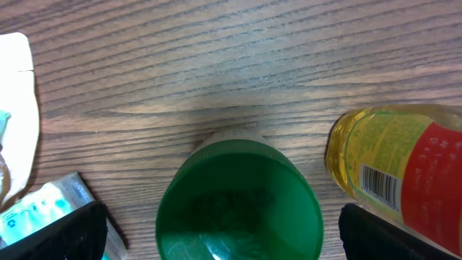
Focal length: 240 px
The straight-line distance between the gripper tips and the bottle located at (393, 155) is 3.1 inches.
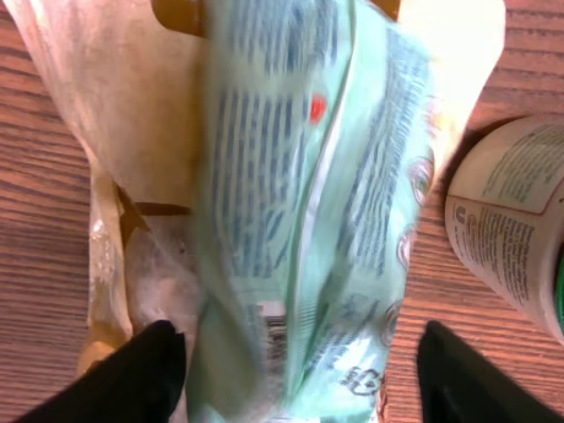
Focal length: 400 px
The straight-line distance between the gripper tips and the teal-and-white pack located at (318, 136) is 2.0 inches.
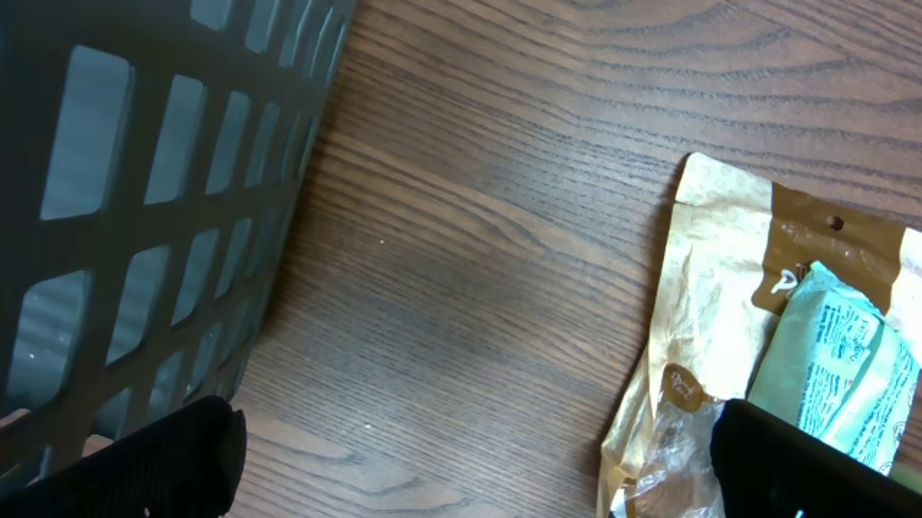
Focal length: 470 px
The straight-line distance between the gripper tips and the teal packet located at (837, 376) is 7.2 inches.
